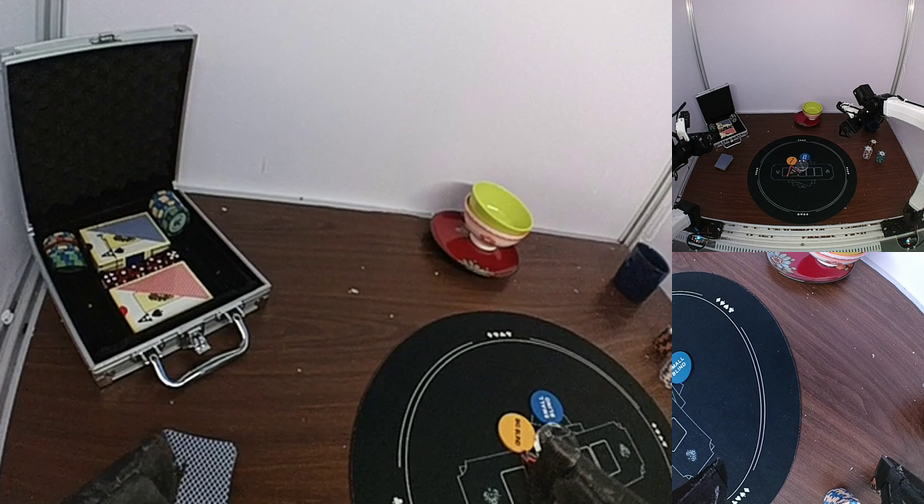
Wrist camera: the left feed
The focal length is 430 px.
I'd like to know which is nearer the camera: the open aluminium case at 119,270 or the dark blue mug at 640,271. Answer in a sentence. Comparing the open aluminium case at 119,270 with the dark blue mug at 640,271, the nearer to the camera is the open aluminium case.
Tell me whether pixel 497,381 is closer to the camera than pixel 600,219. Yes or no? Yes.
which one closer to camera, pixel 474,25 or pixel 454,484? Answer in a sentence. Between pixel 474,25 and pixel 454,484, the lens is nearest to pixel 454,484.
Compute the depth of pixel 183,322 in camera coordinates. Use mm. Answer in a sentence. Pixel 183,322 is at a depth of 388 millimetres.
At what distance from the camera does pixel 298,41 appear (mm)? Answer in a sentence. The depth at pixel 298,41 is 513 millimetres.
